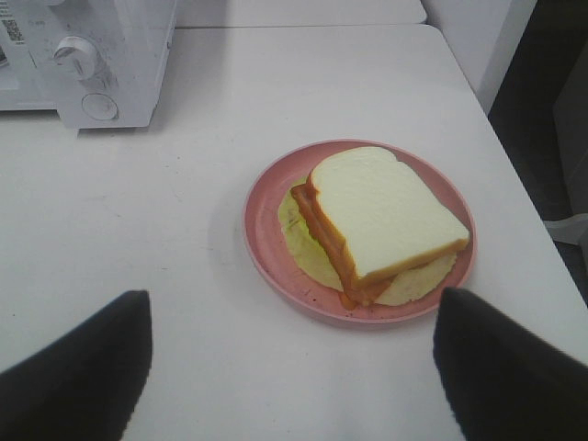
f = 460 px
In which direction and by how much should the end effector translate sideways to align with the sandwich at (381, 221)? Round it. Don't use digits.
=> three inches right
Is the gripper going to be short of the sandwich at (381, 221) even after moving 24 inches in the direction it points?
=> no
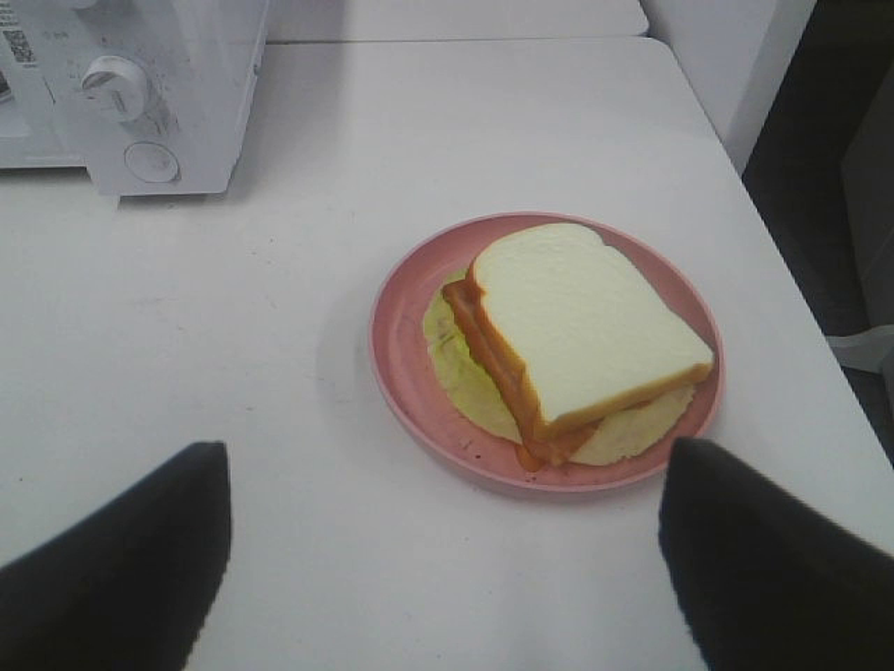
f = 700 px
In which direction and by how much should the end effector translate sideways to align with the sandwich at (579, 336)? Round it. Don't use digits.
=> three inches right
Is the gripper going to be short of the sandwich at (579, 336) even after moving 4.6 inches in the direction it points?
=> yes
